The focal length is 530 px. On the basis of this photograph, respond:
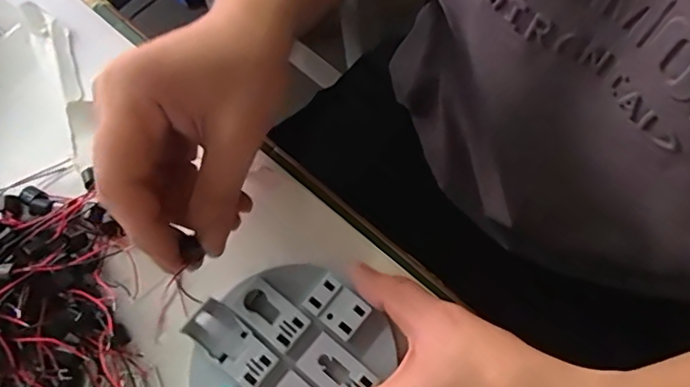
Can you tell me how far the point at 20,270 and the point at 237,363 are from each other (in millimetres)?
118

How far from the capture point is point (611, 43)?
0.228 m

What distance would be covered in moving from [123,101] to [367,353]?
162mm

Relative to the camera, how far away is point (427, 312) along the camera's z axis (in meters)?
0.243

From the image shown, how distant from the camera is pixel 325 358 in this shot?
262 millimetres

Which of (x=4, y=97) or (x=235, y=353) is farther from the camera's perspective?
(x=4, y=97)

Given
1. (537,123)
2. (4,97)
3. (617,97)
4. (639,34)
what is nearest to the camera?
(639,34)

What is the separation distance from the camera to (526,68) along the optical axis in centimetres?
27.0

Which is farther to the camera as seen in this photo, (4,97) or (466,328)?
(4,97)

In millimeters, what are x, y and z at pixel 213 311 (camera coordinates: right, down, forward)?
(-68, 62, 282)

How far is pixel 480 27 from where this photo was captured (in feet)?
0.915

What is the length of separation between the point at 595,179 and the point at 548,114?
46 millimetres

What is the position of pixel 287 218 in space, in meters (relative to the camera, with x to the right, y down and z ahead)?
(-0.032, 0.014, 0.303)

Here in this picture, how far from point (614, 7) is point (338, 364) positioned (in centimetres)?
20.2

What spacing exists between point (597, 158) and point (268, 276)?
18.5 cm

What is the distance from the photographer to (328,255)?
0.977 feet

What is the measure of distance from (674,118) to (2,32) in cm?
40.2

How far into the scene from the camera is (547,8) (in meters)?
0.235

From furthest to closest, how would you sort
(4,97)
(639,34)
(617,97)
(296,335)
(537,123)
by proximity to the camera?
(4,97), (537,123), (296,335), (617,97), (639,34)

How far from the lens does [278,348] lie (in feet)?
0.866

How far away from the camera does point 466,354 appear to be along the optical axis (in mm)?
218

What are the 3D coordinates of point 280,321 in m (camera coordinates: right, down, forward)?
(-0.032, 0.065, 0.270)
